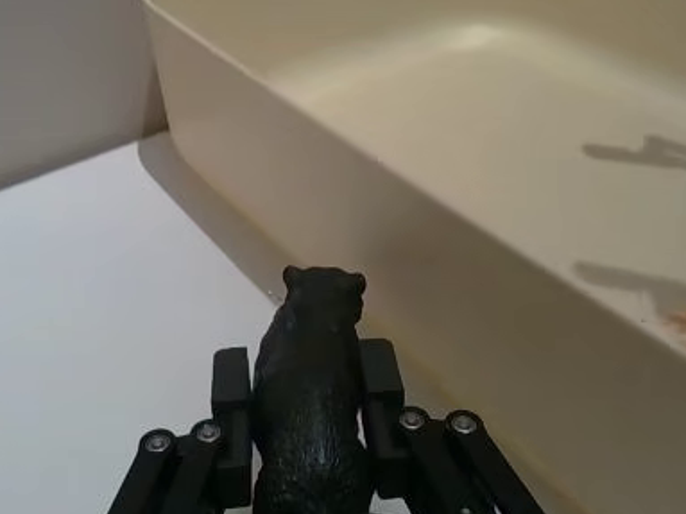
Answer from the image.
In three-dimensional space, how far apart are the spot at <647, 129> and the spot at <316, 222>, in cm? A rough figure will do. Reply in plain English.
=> It comes to 20 centimetres.
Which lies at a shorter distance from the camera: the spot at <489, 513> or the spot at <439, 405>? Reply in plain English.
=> It looks like the spot at <489, 513> is nearer.
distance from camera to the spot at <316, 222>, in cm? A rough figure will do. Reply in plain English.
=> It's roughly 22 centimetres from the lens.
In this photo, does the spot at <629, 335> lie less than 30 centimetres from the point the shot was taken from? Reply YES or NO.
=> YES.
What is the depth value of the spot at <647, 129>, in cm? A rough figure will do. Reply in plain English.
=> Maybe 34 centimetres.
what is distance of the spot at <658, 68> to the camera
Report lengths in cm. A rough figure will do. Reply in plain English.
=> Approximately 36 centimetres.
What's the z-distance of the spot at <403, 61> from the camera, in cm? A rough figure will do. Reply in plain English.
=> I'd say 38 centimetres.
